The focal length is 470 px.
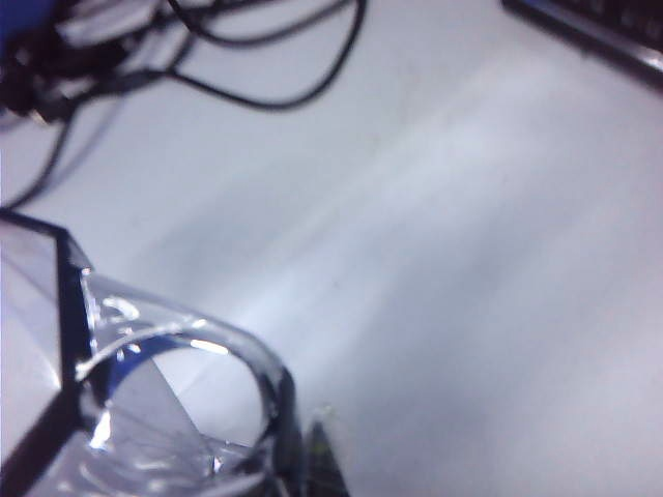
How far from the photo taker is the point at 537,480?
0.454 ft

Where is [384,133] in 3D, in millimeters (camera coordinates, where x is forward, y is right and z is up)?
(205, 21, 50)

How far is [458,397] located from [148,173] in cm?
17.7

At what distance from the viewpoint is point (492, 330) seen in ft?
0.523

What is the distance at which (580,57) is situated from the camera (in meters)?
0.194

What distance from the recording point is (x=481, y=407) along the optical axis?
0.493ft

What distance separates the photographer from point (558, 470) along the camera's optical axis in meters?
0.138

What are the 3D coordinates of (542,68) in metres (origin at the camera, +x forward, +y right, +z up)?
(0.197, 0.085, 0.074)

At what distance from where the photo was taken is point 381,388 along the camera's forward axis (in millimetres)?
161

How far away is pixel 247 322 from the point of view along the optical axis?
0.185 metres

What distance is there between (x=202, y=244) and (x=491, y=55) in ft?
0.496

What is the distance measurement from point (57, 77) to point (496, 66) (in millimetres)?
244

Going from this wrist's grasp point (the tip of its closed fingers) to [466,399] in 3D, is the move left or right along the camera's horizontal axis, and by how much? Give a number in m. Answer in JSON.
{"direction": "right", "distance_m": 0.051}

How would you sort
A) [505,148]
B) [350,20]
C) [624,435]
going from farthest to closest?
[350,20] > [505,148] > [624,435]

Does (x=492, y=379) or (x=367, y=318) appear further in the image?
(x=367, y=318)

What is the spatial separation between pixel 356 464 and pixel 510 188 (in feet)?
0.369

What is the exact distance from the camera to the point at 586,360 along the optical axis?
0.485 feet

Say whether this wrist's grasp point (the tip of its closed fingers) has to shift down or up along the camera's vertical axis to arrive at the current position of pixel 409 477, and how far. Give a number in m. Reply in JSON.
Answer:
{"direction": "down", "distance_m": 0.035}

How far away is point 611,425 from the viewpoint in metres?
0.139

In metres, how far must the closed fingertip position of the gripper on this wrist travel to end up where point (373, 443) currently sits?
0.068

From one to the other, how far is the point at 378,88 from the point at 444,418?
144mm

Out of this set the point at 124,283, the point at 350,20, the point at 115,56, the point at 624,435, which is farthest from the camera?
the point at 115,56

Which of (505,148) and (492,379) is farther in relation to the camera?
(505,148)

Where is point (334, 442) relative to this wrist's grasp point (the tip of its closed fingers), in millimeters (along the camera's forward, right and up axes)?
(62, 8, -28)

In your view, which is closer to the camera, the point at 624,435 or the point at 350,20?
the point at 624,435

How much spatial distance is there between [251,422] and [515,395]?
3.55 inches

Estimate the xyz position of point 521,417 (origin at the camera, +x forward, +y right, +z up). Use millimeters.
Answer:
(146, 57, -53)
